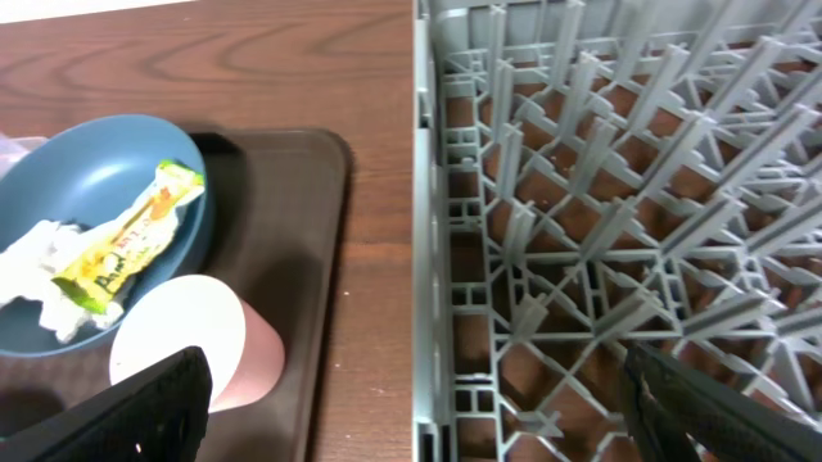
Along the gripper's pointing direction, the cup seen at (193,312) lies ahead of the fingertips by 11.7 cm.
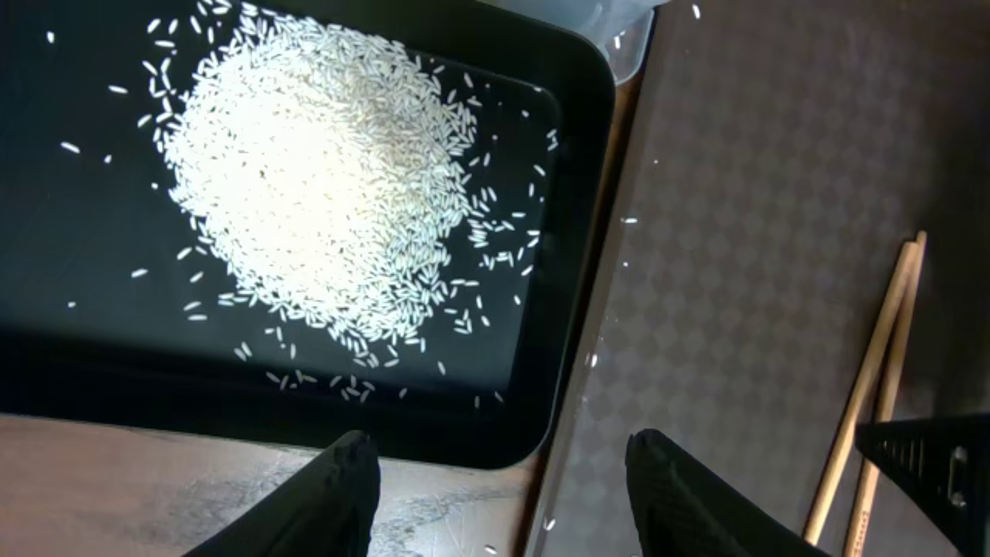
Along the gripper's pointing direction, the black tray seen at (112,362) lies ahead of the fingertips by 10.6 cm.
